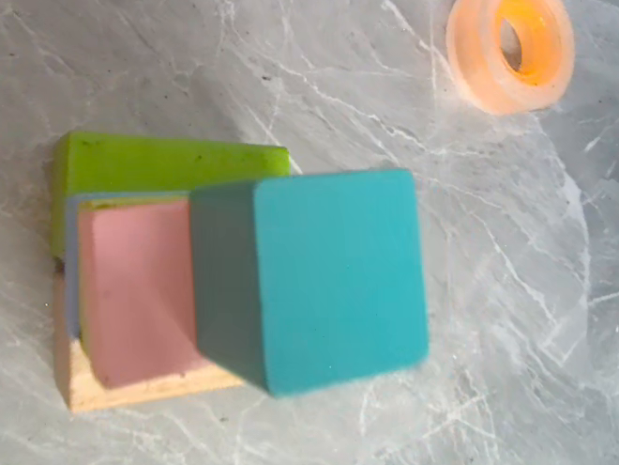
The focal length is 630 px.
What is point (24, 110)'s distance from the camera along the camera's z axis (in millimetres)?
172

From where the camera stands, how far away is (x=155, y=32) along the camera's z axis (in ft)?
0.62

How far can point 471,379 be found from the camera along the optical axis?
0.25m

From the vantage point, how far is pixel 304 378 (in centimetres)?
9.5

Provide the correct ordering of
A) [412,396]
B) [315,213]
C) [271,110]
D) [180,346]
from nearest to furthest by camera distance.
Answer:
[315,213], [180,346], [271,110], [412,396]

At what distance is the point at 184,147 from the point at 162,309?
60 millimetres

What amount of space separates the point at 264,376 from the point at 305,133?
133 millimetres

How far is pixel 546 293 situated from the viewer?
27.0 centimetres

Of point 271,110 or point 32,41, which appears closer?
point 32,41

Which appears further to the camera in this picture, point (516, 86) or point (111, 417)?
point (516, 86)

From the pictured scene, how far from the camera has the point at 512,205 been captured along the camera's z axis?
261 millimetres

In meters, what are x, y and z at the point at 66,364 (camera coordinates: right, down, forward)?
(-0.061, 0.029, 0.158)

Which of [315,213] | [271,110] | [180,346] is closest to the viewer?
[315,213]

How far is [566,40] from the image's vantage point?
25.1 cm

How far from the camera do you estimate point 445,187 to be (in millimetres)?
244

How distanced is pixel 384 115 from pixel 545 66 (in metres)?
0.07

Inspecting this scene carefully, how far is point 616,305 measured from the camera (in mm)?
292

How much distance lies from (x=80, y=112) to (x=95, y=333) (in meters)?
0.09

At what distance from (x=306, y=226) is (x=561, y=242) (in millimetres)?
210

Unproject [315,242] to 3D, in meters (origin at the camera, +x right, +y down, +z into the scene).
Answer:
(0.001, 0.001, 0.095)

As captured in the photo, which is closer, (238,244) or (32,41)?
(238,244)

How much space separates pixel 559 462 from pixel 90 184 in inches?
8.60

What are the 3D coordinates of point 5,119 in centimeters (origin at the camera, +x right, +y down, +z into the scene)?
(-8.5, -3.0, 17.0)
